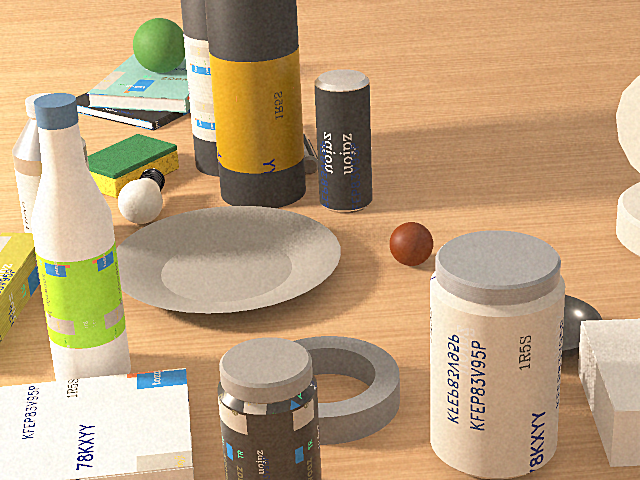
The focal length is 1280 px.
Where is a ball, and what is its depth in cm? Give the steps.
Position in the image: (159, 45)
Edges: (159, 18), (159, 72)
Span in pixels = 72 − 18 = 54 px
True span ≈ 6.5 cm
Depth = focal length × true span ÷ span in pixels = 1280 × 6.5 ÷ 54 = 154.1 cm
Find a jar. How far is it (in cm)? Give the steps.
Position in the image: (269, 411)
Edges: (219, 412), (317, 407)
Span in pixels = √((317 − 219)² + (412 − 407)²) = 98 px
True span ≈ 6.2 cm
Depth = focal length × true span ÷ span in pixels = 1280 × 6.2 ÷ 98 = 81.0 cm
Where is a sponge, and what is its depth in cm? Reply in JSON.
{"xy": [130, 162], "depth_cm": 133.2}
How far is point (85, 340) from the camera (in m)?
0.978
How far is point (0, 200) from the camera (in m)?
1.329
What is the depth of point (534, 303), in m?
0.822
